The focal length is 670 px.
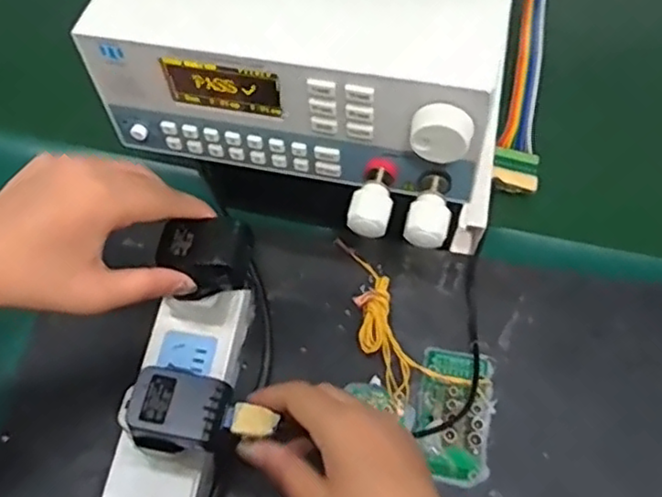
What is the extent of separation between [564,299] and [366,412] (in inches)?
8.63

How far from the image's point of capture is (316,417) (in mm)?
325

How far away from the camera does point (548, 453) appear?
0.42 meters

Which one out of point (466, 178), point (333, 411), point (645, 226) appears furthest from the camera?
point (645, 226)

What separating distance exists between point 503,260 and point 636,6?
0.42m

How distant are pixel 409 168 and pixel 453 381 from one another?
0.15 meters

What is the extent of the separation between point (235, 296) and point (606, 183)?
0.49 metres

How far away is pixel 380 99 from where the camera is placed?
32.6 centimetres

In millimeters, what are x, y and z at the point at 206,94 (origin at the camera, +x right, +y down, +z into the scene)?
(-67, -83, 362)

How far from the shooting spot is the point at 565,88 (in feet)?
2.53

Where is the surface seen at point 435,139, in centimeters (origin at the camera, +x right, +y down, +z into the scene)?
(4.9, -5.2, 31.9)

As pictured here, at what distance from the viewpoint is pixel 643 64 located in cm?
74.3

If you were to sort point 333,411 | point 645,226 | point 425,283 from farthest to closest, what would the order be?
1. point 645,226
2. point 425,283
3. point 333,411

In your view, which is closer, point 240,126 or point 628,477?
point 240,126

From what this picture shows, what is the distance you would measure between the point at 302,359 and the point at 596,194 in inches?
17.66

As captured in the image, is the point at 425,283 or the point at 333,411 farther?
the point at 425,283

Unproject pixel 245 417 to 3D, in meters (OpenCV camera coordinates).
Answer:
(-0.045, 0.090, 0.358)

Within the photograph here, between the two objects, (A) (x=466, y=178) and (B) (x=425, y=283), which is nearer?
(A) (x=466, y=178)

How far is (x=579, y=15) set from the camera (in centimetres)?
75.6

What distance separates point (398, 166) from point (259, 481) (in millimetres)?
209

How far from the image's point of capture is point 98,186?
329mm

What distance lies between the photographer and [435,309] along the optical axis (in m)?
0.47

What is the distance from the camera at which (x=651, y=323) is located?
1.526ft
